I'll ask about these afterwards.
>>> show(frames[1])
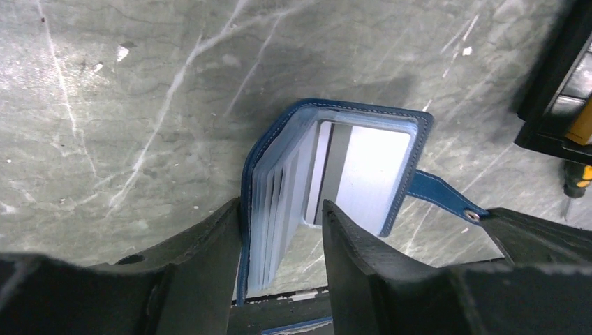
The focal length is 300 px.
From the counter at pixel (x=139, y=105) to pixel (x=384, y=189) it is 15 cm.
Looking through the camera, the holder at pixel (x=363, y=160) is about 19 cm away.
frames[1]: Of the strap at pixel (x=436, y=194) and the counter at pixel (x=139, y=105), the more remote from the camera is the strap.
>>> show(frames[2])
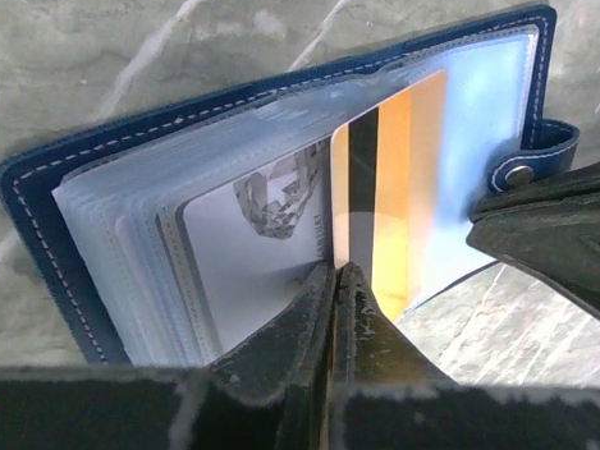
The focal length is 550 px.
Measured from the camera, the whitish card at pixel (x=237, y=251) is 13 cm away.
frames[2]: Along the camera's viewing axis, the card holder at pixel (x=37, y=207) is 12 cm out.
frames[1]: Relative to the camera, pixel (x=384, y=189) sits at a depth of 20 cm.
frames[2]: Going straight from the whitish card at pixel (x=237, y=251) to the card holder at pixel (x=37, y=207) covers 4 cm.
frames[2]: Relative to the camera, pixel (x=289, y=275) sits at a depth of 14 cm.
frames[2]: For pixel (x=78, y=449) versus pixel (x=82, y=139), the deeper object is pixel (x=82, y=139).
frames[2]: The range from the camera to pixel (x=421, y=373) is 8 cm.
